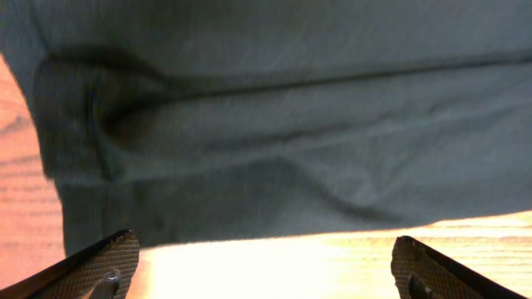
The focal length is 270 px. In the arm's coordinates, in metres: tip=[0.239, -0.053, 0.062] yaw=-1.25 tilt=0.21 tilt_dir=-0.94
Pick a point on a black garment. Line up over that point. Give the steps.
Black garment: pixel (246, 119)
Spot straight below the gripper: (241, 160)
Offset right in the image ≈ 0.003 m
Offset up in the image ≈ 0.025 m
Image right, in the arm's axes = (cos(yaw), sin(yaw)) = (cos(-1.25), sin(-1.25)) = (0.315, -0.949)
Image up, in the arm's axes = (-sin(yaw), cos(yaw)) = (0.949, 0.315)
Move = offset right * image right + offset up * image up = 0.003 * (0.315, -0.949) + 0.025 * (0.949, 0.315) = (0.025, 0.005) m
Goal = tip + move = (0.239, -0.053) + (0.025, 0.005) = (0.264, -0.048) m
Length of the move = sqrt(0.025^2 + 0.005^2) = 0.025 m
Lined up before the move (within 0.02 m)? 0.025 >= 0.02, so no
